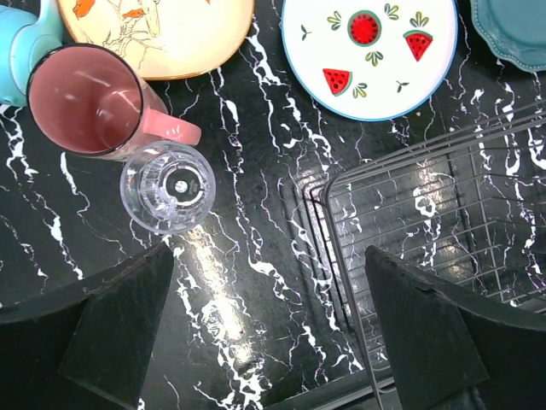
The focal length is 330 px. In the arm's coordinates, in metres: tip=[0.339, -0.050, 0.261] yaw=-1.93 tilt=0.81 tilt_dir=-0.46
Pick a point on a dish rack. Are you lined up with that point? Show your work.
Dish rack: pixel (454, 202)
Where the gripper would land if lowered straight down: (249, 211)
Error right in the image ~ 0.263 m
Error up in the image ~ 0.012 m
Image right, in the arm's axes = (cos(yaw), sin(yaw)) = (cos(-1.93), sin(-1.93)) = (-0.352, -0.936)
Image up, in the arm's axes = (-sin(yaw), cos(yaw)) = (0.936, -0.352)
Move = error right * image right + error up * image up = 0.263 * (-0.352, -0.936) + 0.012 * (0.936, -0.352) = (-0.081, -0.250) m
Target = tip + move = (0.339, -0.050) + (-0.081, -0.250) = (0.258, -0.300) m
Distance to move = sqrt((-0.081)**2 + (-0.250)**2) = 0.263 m
Lined up (within 0.02 m)? 0.263 >= 0.02, so no
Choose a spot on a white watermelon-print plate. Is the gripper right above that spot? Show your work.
White watermelon-print plate: pixel (370, 59)
Where the gripper would land if lowered straight down: (249, 211)
Error right in the image ~ 0.140 m
Error up in the image ~ 0.180 m
Image right, in the arm's axes = (cos(yaw), sin(yaw)) = (cos(-1.93), sin(-1.93)) = (-0.352, -0.936)
Image up, in the arm's axes = (-sin(yaw), cos(yaw)) = (0.936, -0.352)
Move = error right * image right + error up * image up = 0.140 * (-0.352, -0.936) + 0.180 * (0.936, -0.352) = (0.119, -0.194) m
Target = tip + move = (0.339, -0.050) + (0.119, -0.194) = (0.458, -0.244) m
Distance to move = sqrt(0.119**2 + (-0.194)**2) = 0.228 m
Lined up (within 0.02 m)? 0.228 >= 0.02, so no
